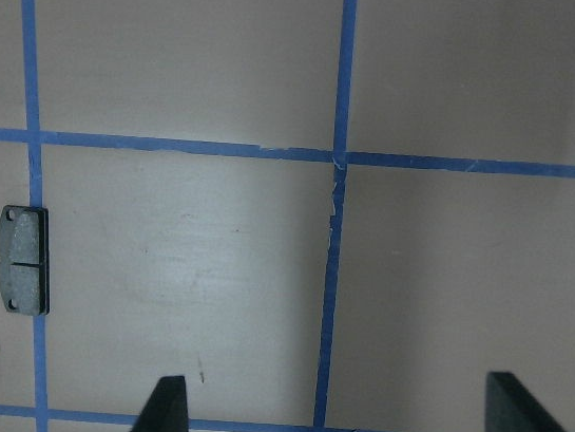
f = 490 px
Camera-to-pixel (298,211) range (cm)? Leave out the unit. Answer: 39.3
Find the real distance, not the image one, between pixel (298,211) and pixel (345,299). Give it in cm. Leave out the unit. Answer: 8.4
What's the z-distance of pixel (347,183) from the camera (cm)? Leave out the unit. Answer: 38.7
